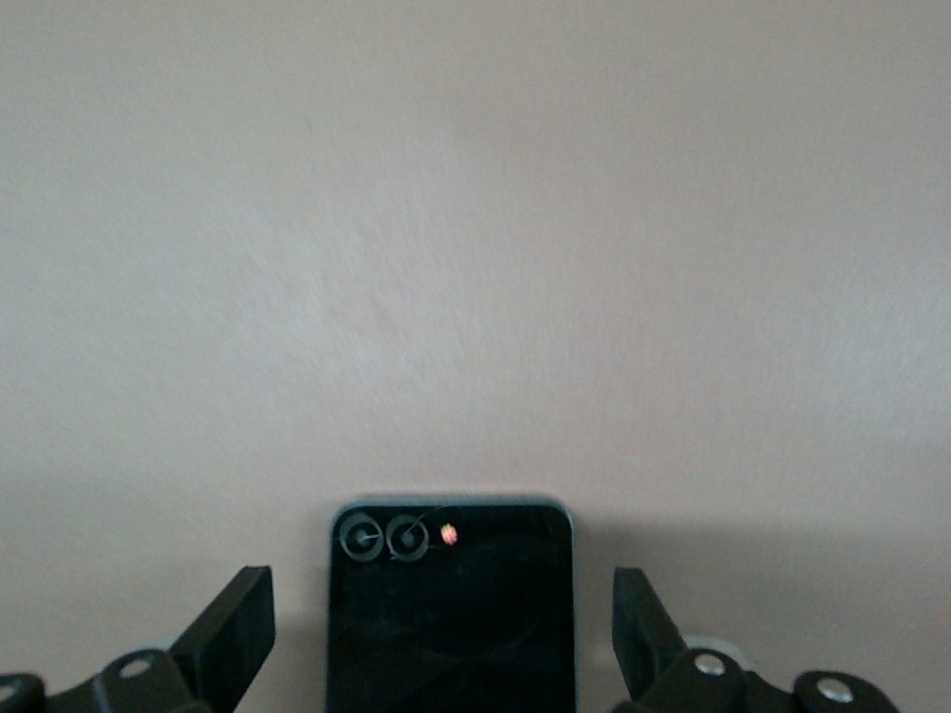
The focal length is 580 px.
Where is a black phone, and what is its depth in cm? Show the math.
Position in the image: (450, 620)
Opposite edges: (329, 605), (572, 605)
Size in the image = 572 - 329 = 243 px
True size ≈ 7.2 cm
Depth = focal length × true size / size in the image = 580 × 7.2 / 243 = 17.2 cm
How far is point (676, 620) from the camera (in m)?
0.174
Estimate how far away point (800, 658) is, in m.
0.173
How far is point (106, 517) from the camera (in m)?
0.179
